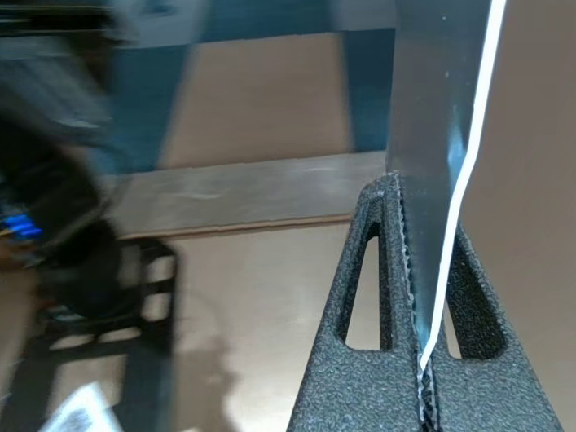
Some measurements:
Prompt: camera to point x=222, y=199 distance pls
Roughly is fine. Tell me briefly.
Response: The estimated depth of point x=222, y=199 from the camera is 5 feet.

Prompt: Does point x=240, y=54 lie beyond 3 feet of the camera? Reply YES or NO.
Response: YES

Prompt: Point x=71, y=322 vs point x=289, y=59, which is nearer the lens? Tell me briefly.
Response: Of point x=71, y=322 and point x=289, y=59, nearest the camera position is point x=71, y=322.

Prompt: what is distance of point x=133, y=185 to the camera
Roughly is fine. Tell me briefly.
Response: Looking through the camera, point x=133, y=185 is about 5 feet away.

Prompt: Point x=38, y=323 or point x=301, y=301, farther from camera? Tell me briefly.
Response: Given point x=38, y=323 and point x=301, y=301, the farther one from the lens is point x=301, y=301.

